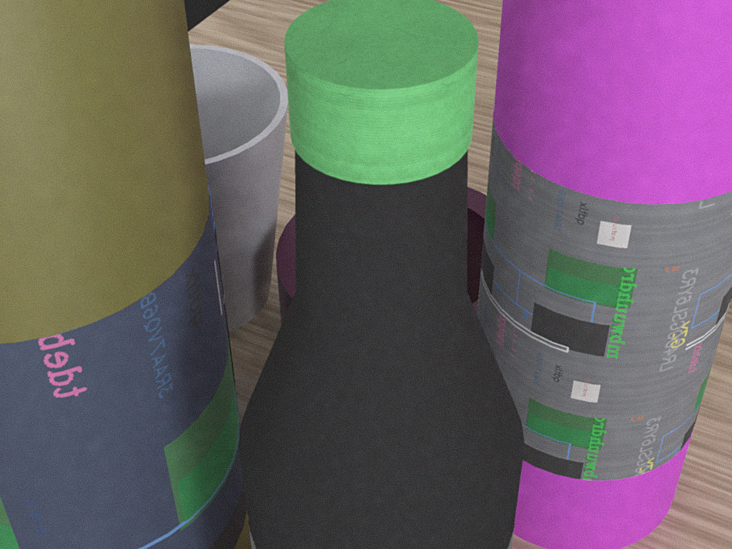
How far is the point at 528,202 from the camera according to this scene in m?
0.290

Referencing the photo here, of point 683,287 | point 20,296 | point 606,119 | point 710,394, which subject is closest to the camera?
point 20,296

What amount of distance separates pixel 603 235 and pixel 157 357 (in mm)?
117

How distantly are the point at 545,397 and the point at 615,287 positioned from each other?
0.167 feet

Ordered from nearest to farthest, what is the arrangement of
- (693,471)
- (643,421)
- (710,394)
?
(643,421) < (693,471) < (710,394)

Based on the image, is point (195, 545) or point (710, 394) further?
point (710, 394)

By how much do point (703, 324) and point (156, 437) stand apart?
0.155m

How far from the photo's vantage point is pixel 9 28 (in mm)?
187

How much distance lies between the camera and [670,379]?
0.318 metres

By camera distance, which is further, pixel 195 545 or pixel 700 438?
pixel 700 438

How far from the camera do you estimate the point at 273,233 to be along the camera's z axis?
0.443 meters

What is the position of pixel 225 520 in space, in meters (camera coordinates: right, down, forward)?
(-0.041, 0.071, 0.314)

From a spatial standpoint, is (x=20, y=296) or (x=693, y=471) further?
(x=693, y=471)

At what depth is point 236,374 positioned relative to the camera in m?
0.435

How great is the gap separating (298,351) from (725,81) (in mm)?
122

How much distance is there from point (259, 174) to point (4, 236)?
19.6 cm

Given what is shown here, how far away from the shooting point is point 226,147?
464mm

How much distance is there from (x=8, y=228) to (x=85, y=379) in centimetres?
4.6

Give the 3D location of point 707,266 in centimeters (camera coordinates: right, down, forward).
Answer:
(9.1, -0.2, 29.1)

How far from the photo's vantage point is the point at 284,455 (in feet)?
0.683

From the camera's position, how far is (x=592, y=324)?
0.989 ft

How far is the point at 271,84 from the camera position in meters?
0.427

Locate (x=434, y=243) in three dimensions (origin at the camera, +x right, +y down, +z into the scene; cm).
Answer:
(1.1, -0.5, 17.9)
